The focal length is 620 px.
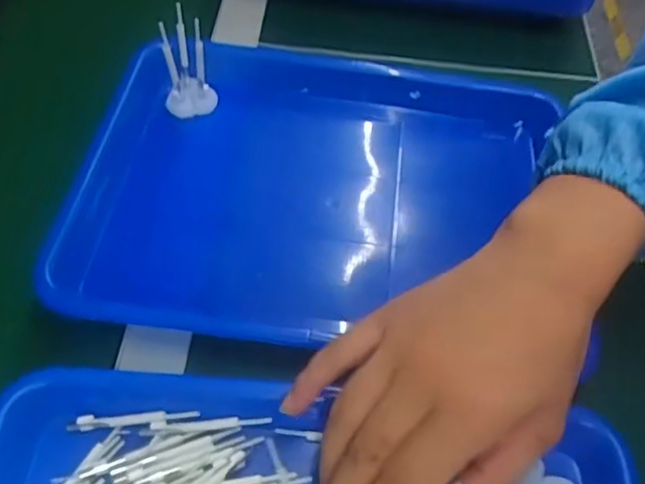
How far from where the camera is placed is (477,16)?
0.566 metres

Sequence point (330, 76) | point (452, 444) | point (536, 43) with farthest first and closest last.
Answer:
point (536, 43)
point (330, 76)
point (452, 444)

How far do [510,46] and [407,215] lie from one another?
251 millimetres

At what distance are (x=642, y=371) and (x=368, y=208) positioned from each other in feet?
0.652

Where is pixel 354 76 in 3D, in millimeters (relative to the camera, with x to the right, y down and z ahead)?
(24, -128, 484)

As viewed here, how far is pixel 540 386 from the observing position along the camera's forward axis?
27.4cm

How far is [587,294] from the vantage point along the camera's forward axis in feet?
0.950

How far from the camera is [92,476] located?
0.311m

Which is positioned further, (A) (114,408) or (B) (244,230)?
(B) (244,230)

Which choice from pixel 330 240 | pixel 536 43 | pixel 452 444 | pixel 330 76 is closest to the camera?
pixel 452 444

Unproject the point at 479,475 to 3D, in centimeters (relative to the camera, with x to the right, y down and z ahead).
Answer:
(7.3, 10.8, 28.5)

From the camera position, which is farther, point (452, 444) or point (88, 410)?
point (88, 410)

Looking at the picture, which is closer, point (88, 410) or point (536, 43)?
point (88, 410)

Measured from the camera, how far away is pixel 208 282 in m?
0.393

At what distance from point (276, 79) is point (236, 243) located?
0.145 meters

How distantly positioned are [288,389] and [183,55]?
264 mm

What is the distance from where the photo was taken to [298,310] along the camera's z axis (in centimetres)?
38.3

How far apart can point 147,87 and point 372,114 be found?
0.173 m

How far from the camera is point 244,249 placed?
0.422 meters

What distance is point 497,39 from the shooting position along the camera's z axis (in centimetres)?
58.7

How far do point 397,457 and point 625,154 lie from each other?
18.4 centimetres

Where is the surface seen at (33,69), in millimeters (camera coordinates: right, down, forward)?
(-321, -191, 695)

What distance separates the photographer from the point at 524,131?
492 mm
